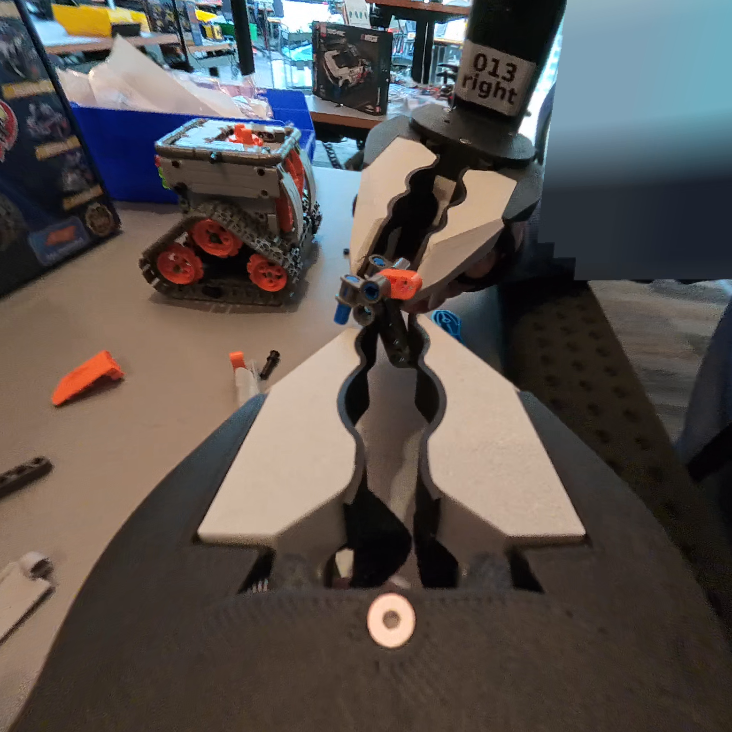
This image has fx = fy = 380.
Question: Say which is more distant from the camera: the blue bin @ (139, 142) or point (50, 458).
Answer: the blue bin @ (139, 142)

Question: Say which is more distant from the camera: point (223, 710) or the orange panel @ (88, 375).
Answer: the orange panel @ (88, 375)

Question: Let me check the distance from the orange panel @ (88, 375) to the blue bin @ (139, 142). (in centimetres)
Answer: 31.8 cm

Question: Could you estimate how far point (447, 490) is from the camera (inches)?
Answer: 2.7 in

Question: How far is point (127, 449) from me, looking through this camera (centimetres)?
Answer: 23.7 cm

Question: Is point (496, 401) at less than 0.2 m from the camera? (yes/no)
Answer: yes

